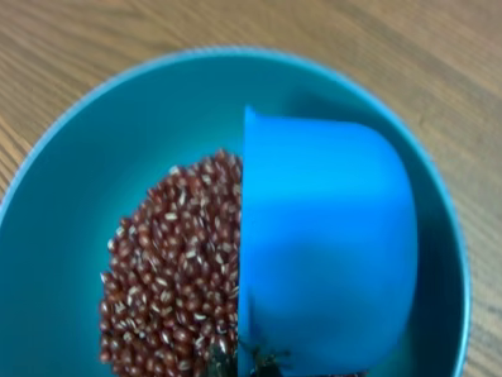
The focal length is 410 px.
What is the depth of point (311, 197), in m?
0.099
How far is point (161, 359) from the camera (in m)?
0.184
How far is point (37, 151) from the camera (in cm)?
15.7
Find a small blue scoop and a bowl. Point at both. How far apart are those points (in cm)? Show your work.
Small blue scoop: pixel (329, 239), depth ≈ 9.8 cm
Bowl: pixel (158, 118), depth ≈ 17.9 cm
Gap in the image plane ≈ 7.8 cm
Depth gap = 17.9 − 9.8 = 8.1 cm
Straight-line distance = √(gap in the image plane² + depth gap²) = √(7.8² + 8.1²) = 11.2 cm
